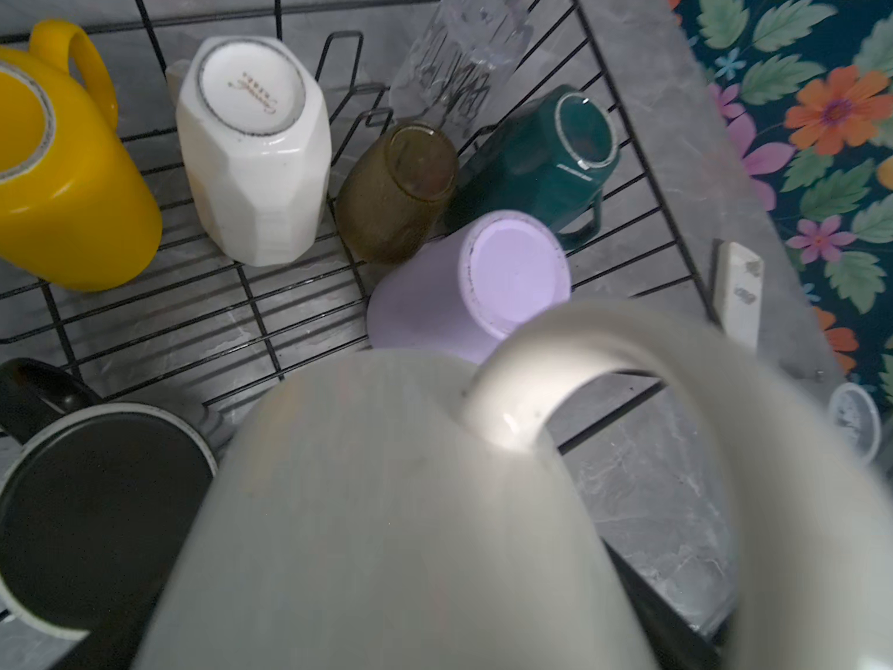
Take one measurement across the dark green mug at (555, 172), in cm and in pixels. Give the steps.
Physical size ≈ 8.5 cm
Opposite edges: (476, 150), (604, 186)
Size in the image = √((604 − 476)² + (186 − 150)²) = 133 px
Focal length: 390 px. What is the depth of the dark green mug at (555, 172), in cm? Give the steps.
Distance from the camera = focal length × physical size / size in the image = 390 × 8.5 / 133 = 24.9 cm
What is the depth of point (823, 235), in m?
0.51
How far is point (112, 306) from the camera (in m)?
0.26
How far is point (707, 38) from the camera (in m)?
0.54
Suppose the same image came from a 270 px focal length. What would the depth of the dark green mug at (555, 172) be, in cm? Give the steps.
Distance from the camera = focal length × physical size / size in the image = 270 × 8.5 / 133 = 17.3 cm
